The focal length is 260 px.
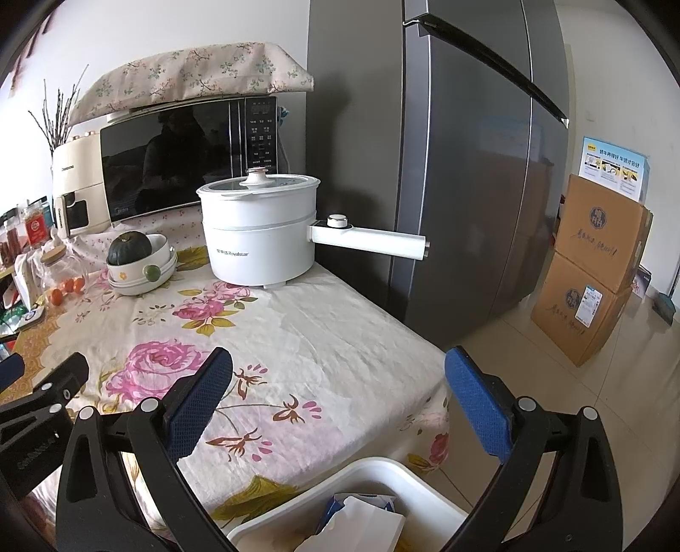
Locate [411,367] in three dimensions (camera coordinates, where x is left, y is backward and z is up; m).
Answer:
(-0.087, -0.300, -0.110)

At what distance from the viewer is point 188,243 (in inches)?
23.35

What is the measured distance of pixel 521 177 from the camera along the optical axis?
543 mm

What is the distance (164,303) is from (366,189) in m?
0.49

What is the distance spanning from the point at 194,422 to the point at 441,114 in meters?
0.49

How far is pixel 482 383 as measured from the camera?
0.249ft

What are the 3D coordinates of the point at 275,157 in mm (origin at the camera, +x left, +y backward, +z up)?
(154, -570, 288)

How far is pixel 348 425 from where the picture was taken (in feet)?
0.75

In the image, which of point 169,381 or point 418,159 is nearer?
point 169,381

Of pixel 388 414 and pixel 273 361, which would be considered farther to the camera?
pixel 273 361

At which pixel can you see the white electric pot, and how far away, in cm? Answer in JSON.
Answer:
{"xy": [259, 238], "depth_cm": 40.1}

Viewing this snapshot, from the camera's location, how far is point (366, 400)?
0.846ft

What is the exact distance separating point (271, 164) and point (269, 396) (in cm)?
51.8

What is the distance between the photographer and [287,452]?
0.20m

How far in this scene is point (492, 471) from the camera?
0.38 m

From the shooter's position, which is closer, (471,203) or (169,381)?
(169,381)

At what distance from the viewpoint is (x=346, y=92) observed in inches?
21.52

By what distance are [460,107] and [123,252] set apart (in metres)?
0.69
